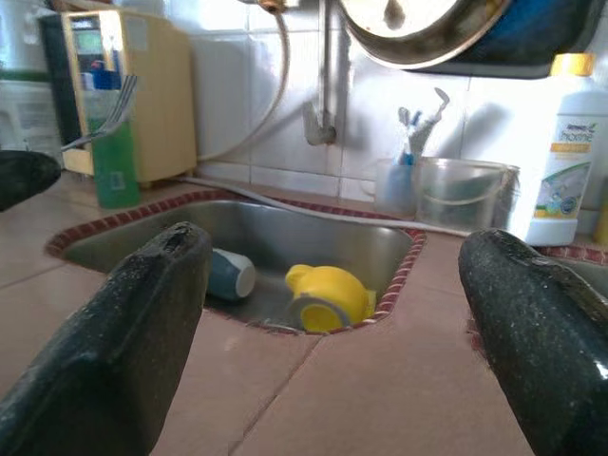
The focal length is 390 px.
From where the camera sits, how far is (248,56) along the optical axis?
0.694m

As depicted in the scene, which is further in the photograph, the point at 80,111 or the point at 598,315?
the point at 80,111

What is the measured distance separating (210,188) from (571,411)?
2.299 ft

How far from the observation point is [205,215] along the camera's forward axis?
0.678 m

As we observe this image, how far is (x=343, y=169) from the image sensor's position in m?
0.674

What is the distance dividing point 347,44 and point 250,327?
49.2cm

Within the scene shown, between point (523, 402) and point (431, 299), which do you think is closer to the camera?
point (523, 402)

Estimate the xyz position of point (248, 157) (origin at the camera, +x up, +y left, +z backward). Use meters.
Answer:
(0.131, 0.110, -0.754)

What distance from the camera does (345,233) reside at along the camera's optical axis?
59.8 centimetres

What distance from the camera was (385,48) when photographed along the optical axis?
0.536m

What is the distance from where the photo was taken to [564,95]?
16.73 inches

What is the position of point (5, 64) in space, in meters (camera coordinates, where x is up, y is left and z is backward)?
(0.307, 0.575, -0.735)

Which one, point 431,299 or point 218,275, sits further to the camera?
point 218,275

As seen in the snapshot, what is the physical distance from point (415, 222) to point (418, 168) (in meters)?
0.075

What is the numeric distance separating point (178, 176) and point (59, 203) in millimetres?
217

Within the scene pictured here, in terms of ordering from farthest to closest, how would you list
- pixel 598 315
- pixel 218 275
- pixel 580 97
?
1. pixel 218 275
2. pixel 580 97
3. pixel 598 315

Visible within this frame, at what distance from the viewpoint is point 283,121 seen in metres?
0.698

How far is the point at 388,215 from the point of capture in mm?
590

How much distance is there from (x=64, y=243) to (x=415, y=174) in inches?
18.45

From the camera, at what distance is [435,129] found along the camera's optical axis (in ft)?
1.934

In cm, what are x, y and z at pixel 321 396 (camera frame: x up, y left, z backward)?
(-10.6, -1.1, -23.4)

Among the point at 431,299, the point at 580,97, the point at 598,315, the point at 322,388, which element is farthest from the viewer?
the point at 580,97

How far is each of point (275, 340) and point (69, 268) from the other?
0.808ft
